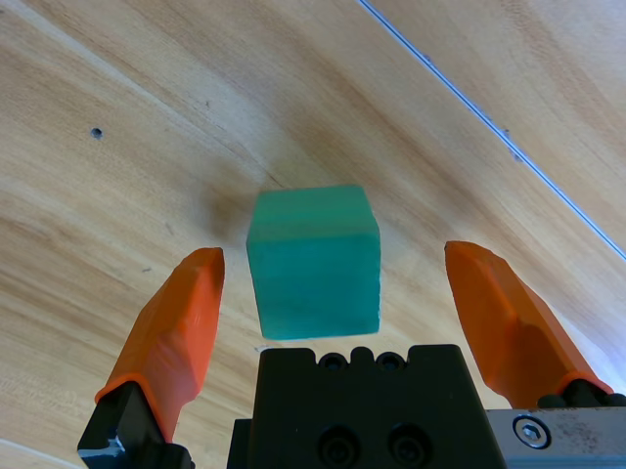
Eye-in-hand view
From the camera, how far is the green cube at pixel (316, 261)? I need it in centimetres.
The estimated depth of the green cube at pixel (316, 261) from the camera is 11.7 centimetres.

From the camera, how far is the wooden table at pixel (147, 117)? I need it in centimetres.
The estimated depth of the wooden table at pixel (147, 117) from the camera is 13.5 centimetres.

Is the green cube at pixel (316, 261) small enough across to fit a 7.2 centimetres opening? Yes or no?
Yes.

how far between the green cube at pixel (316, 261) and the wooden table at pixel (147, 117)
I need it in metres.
The direct distance between the green cube at pixel (316, 261) and the wooden table at pixel (147, 117) works out to 0.079 metres.

